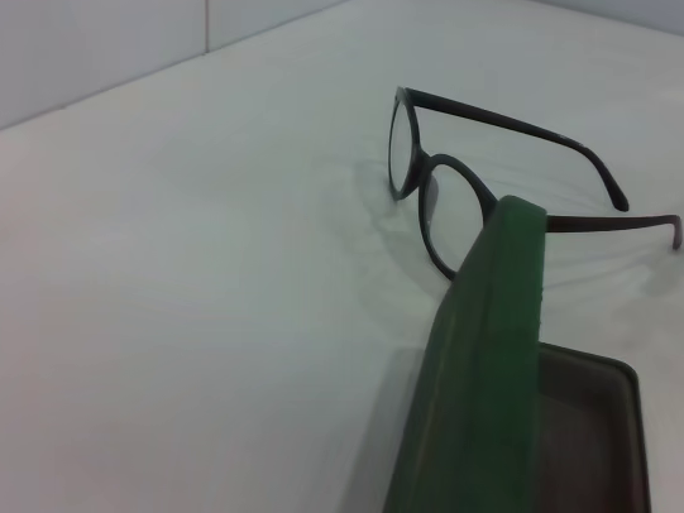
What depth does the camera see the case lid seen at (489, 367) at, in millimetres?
About 197 mm.
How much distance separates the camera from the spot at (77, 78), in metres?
About 0.474 m.
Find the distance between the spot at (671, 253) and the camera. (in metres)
About 0.410 m.
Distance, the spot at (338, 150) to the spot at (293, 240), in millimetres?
About 107 mm.
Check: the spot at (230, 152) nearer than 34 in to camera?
Yes.
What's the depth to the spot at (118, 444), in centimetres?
About 26.5 cm.
